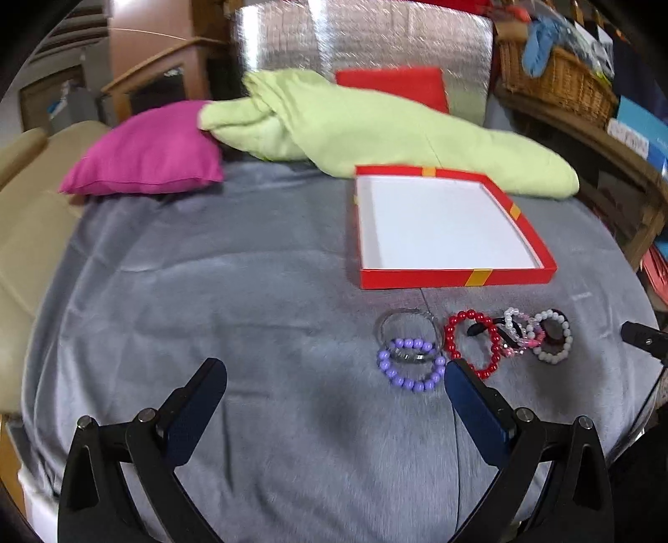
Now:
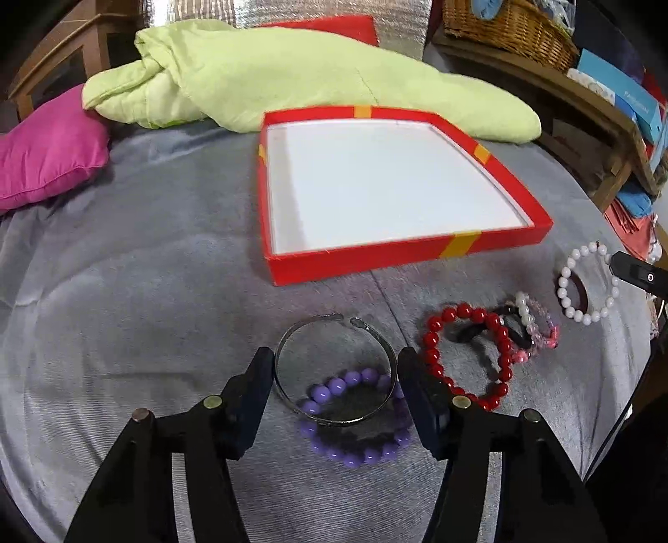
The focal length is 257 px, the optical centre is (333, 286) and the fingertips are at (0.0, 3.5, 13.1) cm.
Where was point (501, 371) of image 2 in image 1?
[492, 355]
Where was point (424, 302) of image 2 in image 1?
[450, 309]
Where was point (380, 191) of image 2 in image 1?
[434, 237]
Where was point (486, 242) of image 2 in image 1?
[499, 277]
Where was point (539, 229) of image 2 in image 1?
[545, 271]
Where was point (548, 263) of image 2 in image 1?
[550, 297]
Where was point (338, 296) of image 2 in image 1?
[399, 300]
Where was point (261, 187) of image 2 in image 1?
[356, 224]
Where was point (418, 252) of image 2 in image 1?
[451, 278]
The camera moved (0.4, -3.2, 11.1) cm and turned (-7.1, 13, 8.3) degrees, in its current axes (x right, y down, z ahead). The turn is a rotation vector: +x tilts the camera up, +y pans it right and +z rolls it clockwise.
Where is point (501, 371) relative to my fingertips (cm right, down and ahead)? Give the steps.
In image 1: (492, 355)
Lens distortion: noticeable, but triangulation still works here
Without the rotation = (492, 355) rotated by (7.1, -13, -8.3) degrees = (423, 300)
Disparity in x = 423 - 501 = -78 px
Pixels from centre = 423 - 333 = 90 px
Depth = (focal length * move right - pixels from centre * move ahead) / disparity = (257 * 0.4 - 90 * 11.1) / (-78) = (102.8 - 999) / (-78) = -896.2 / (-78) = 11.5 cm
Right of the camera ≈ 9.3 cm
Down from the camera ≈ 4.7 cm
Offset = (right, down, depth) - fingertips = (9.3, 4.7, 11.5) - (0.0, 3.5, 13.1) = (9.3, 1.2, -1.6) cm
Between the fingers? no
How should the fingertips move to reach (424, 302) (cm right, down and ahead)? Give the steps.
In image 1: (450, 309)
Lens distortion: too large to triangulate
Depth by eye ≈ 16.1 cm
Right of the camera ≈ 6.0 cm
Down from the camera ≈ 1.0 cm
Offset = (right, down, depth) - fingertips = (6.0, 1.0, 16.1) - (0.0, 3.5, 13.1) = (6.0, -2.5, 3.0) cm
Between the fingers? no
